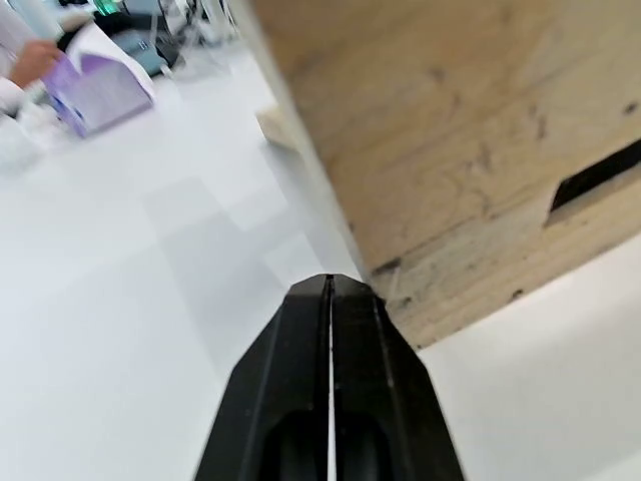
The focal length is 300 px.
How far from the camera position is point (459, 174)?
0.205 ft

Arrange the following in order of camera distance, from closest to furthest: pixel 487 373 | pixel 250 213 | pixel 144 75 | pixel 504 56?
pixel 504 56
pixel 487 373
pixel 250 213
pixel 144 75

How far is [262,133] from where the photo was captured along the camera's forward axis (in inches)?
11.15

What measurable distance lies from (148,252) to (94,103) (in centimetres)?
30.1

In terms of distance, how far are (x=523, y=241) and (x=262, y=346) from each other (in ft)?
0.245

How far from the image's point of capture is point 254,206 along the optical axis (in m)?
0.210

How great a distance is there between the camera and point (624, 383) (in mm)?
95

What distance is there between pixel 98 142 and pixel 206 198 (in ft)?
0.852

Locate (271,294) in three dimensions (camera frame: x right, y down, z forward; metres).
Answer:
(-0.029, 0.017, 0.156)

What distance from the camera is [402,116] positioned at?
5.3cm

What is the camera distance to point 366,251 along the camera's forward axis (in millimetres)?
67

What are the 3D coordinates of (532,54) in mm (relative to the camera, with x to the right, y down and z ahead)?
(36, -37, 53)

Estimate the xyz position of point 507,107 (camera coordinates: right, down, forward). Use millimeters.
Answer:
(36, -31, 61)

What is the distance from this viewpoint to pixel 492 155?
6.3 centimetres

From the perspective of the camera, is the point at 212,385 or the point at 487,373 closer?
the point at 487,373

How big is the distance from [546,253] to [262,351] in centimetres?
9.1

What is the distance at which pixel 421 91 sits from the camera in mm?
51

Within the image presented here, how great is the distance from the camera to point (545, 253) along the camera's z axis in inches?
3.75

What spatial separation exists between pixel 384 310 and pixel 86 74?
47.1cm

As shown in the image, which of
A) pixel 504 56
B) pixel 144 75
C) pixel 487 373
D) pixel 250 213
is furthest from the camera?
pixel 144 75

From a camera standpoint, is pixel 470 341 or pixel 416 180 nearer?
pixel 416 180

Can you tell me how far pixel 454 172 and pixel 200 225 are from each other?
18.8cm

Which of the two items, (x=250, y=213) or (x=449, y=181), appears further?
(x=250, y=213)
